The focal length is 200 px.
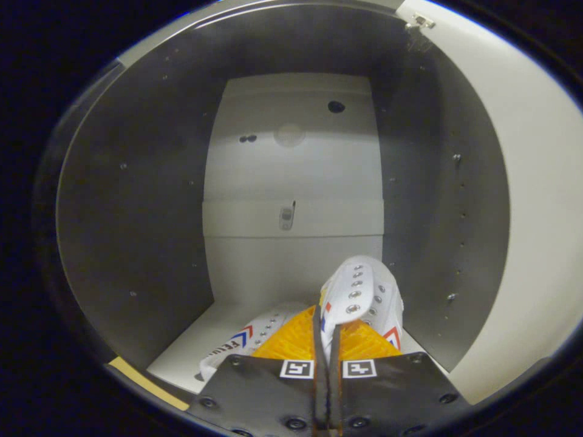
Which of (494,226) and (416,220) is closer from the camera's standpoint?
(494,226)

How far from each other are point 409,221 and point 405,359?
0.224 meters

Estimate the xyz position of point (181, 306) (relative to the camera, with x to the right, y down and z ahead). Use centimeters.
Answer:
(-18.1, 15.0, 24.9)

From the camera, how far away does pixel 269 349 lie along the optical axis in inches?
3.24

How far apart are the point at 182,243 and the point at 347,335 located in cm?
29.1

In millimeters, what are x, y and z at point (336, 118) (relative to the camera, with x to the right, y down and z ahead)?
(82, -239, 358)

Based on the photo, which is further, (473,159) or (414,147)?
(414,147)

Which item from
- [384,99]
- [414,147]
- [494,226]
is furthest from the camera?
[384,99]

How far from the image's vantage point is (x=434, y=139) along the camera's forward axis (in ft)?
0.518

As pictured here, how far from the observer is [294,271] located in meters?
0.350

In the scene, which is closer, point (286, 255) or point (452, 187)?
point (452, 187)

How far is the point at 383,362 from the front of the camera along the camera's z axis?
55 mm

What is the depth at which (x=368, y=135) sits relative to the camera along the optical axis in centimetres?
35.1

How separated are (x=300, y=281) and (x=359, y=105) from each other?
1.446ft

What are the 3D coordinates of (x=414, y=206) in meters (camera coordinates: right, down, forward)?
(0.157, -0.019, 0.221)

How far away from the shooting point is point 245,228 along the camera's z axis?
356mm

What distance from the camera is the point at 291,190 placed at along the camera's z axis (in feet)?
1.164

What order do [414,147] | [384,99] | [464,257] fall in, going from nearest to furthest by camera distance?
[464,257] < [414,147] < [384,99]

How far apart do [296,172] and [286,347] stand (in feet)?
1.059

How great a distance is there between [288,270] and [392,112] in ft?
1.219

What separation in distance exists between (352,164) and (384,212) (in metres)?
0.120

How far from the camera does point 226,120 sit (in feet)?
1.210

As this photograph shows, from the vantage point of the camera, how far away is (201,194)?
1.174 feet
